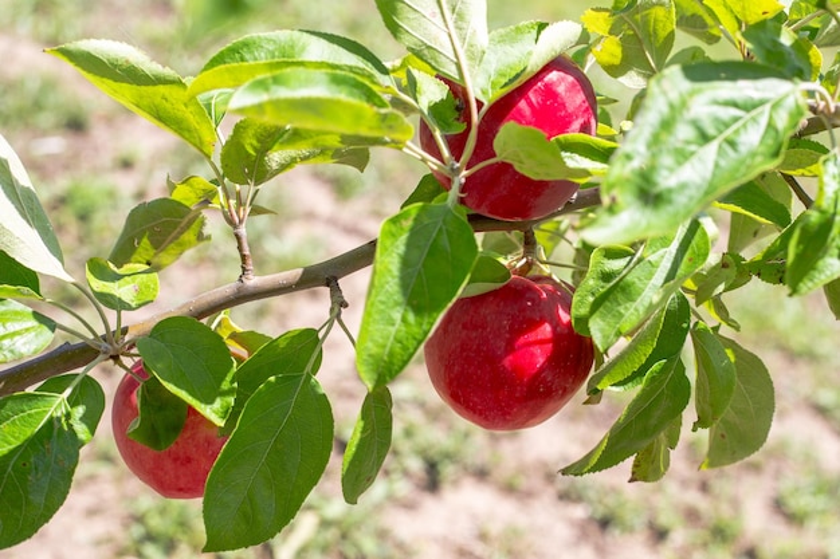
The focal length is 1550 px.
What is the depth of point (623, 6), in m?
0.686
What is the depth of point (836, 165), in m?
0.549
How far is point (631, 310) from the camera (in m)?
0.605
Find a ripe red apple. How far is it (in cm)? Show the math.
Position in the image: (525, 107)
Edges: (470, 208), (579, 69)
Span in pixels = sqrt((579 - 470)^2 + (208 - 69)^2) = 177 px
True span ≈ 7.7 cm
Distance from the camera = focal length * true span / span in pixels = 1550 * 7.7 / 177 = 67.4 cm
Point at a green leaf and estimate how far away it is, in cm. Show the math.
Position in the image: (699, 145)
Edges: (587, 236), (780, 75)
Span in pixels = sqrt((780 - 587)^2 + (236 - 75)^2) = 251 px
True span ≈ 8.1 cm
Distance from the camera = focal length * true span / span in pixels = 1550 * 8.1 / 251 = 50.0 cm
